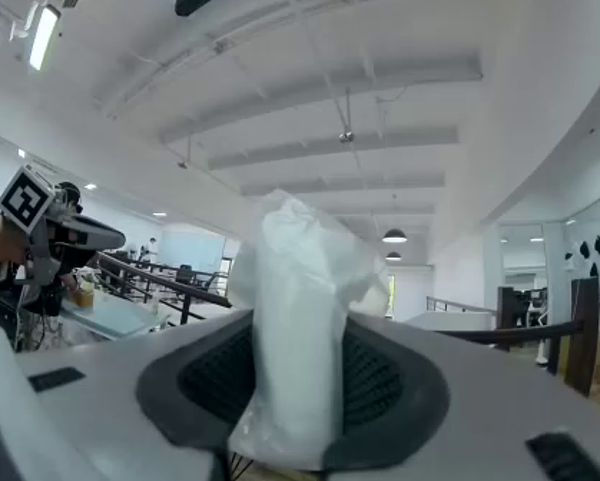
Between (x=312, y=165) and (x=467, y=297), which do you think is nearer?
(x=467, y=297)

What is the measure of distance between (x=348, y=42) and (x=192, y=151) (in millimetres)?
3948

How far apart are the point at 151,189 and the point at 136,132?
1354 millimetres

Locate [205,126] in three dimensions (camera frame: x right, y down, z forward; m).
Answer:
(-1.624, -1.878, 3.159)

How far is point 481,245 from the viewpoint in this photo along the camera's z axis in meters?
2.881

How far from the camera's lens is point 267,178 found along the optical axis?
17.739ft

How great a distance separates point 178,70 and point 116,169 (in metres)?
3.147

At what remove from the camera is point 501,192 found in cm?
176.3

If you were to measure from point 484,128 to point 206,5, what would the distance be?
11.216 feet

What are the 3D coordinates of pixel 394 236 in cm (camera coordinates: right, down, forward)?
(192.3, -3.3, 425.0)

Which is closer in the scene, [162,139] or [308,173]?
[162,139]

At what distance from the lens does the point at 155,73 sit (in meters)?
1.877

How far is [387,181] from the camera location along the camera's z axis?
4.715m

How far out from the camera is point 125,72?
1.936 m

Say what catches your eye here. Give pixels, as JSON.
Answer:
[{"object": "tissue", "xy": [304, 255]}]

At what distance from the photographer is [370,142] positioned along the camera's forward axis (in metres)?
3.409

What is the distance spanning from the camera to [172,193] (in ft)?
15.544

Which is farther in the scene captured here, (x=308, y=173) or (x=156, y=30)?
(x=308, y=173)
